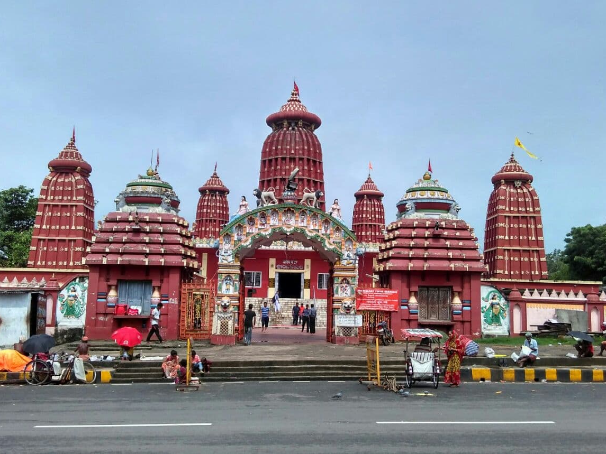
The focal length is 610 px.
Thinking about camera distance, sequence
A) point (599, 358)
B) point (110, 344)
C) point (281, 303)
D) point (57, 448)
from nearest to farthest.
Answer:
point (57, 448) < point (599, 358) < point (110, 344) < point (281, 303)

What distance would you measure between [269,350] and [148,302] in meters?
6.77

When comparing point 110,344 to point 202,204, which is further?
point 202,204

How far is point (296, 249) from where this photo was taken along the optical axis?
4667 centimetres

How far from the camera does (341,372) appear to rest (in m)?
17.0

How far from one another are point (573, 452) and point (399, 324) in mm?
16969

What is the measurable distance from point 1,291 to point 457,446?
1939 cm

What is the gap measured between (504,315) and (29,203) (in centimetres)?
4151

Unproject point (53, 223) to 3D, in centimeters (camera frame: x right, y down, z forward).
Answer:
(-1623, -21, 3975)

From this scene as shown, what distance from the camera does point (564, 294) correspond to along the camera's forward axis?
2796 centimetres

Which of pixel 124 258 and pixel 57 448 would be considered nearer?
pixel 57 448

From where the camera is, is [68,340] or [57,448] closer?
[57,448]

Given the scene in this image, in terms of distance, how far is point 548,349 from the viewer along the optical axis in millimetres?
21587

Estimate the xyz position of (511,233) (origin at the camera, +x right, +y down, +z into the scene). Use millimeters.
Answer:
(14088, 429, 40907)

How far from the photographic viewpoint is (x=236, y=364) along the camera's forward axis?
678 inches

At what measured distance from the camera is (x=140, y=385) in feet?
51.3

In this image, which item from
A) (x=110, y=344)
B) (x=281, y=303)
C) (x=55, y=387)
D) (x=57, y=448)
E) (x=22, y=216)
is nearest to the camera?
(x=57, y=448)

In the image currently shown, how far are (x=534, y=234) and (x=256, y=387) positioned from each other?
3083 centimetres

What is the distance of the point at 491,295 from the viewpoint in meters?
25.8

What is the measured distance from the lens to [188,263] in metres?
25.9

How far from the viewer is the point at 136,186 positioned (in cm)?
2687

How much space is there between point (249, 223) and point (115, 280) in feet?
19.9

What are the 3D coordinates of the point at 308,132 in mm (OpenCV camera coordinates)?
(372, -6602, 42624)
